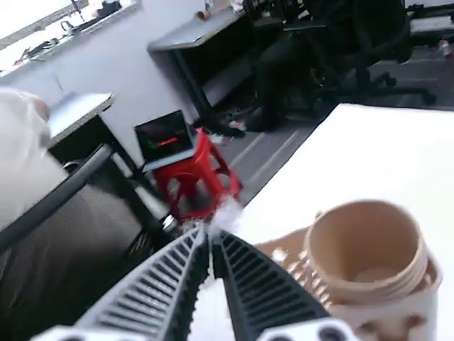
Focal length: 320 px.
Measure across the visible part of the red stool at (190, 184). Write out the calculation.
Real span ~ 34.6 cm
Edges: (167, 202), (224, 160)
Apparent span = sqrt((224 - 167)**2 + (202 - 160)**2) = 71 px
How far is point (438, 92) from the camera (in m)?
1.656
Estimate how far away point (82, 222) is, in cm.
58.4
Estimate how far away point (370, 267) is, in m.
0.266
